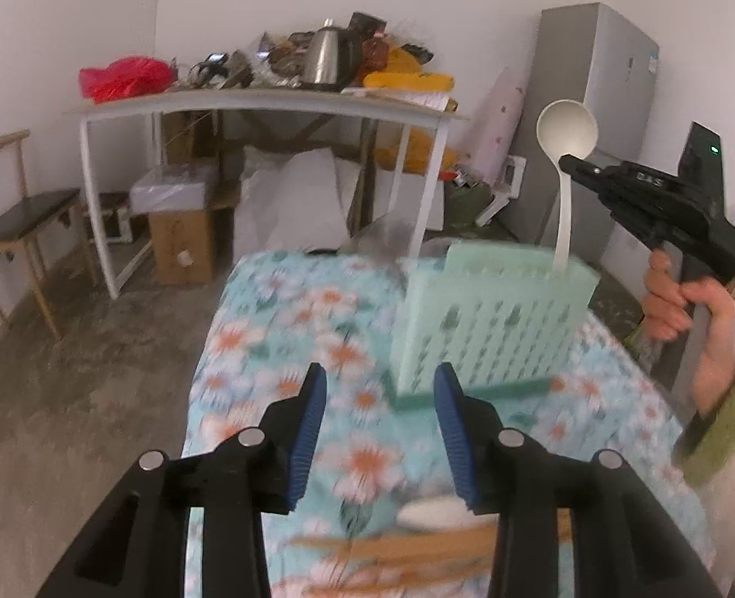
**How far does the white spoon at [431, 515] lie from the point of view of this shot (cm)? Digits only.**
18.4

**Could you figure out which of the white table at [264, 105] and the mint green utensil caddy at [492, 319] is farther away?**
white table

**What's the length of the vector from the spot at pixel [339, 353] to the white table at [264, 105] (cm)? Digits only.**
71.0

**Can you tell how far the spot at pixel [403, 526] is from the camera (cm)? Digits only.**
20.2

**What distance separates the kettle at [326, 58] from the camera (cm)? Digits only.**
80.0

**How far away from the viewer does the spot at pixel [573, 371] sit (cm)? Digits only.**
35.1

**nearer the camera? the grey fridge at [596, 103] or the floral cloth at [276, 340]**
floral cloth

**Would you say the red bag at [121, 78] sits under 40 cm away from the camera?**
no

